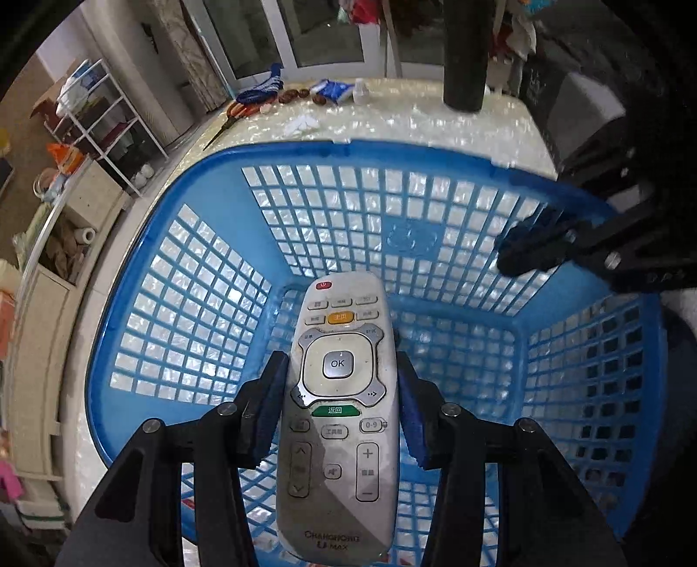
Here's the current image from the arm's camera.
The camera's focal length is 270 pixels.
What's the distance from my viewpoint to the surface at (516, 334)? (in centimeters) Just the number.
19.0
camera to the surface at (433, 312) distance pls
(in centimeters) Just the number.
20.8
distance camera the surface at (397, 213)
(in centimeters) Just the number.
13.0
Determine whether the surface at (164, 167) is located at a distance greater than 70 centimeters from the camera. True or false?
true
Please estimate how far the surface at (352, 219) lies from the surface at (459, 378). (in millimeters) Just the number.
145
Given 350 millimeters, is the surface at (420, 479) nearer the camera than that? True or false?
true
